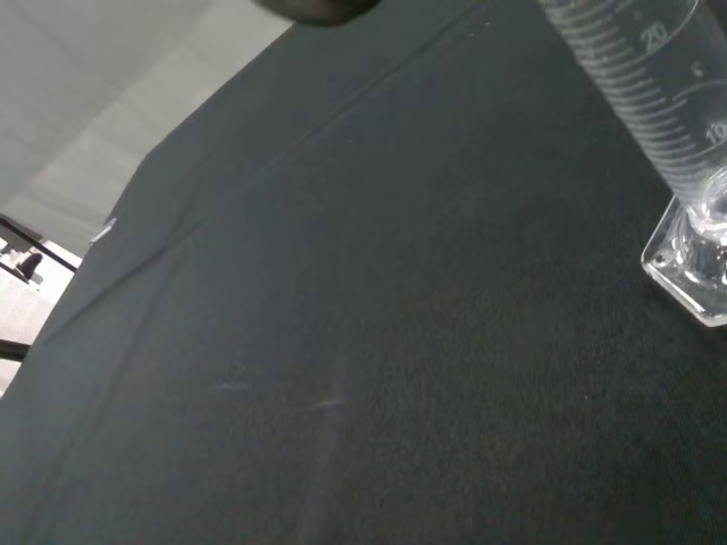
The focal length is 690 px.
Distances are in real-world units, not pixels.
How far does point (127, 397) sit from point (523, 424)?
30.3cm

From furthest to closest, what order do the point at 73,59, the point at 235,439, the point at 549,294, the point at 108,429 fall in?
1. the point at 73,59
2. the point at 108,429
3. the point at 235,439
4. the point at 549,294

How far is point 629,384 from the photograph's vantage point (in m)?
0.183

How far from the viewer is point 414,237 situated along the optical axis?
0.998 feet

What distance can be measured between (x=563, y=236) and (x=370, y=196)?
14.3 centimetres

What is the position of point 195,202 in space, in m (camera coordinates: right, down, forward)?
(-0.146, -0.061, 0.594)

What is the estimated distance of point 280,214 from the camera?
43.9 cm

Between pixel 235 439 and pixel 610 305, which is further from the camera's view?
pixel 235 439

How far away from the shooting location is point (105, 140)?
1.768 meters

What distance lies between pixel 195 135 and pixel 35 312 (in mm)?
2574

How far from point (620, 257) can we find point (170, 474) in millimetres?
231

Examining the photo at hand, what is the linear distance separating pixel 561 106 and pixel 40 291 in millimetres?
3184

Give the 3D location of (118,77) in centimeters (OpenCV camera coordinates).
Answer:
(-58.0, -45.9, 163.6)

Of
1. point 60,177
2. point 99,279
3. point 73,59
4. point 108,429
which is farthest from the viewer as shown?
point 60,177

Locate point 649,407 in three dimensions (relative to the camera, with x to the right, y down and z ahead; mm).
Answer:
(71, 33, 175)

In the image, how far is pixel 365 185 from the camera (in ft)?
1.227

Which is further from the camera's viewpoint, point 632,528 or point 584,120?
point 584,120

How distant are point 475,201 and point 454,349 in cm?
7.5

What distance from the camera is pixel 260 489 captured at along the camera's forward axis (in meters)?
0.272

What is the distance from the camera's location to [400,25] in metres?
0.494

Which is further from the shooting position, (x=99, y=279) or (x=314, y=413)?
(x=99, y=279)

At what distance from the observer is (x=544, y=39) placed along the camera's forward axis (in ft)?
1.080

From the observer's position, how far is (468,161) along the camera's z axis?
31.0cm
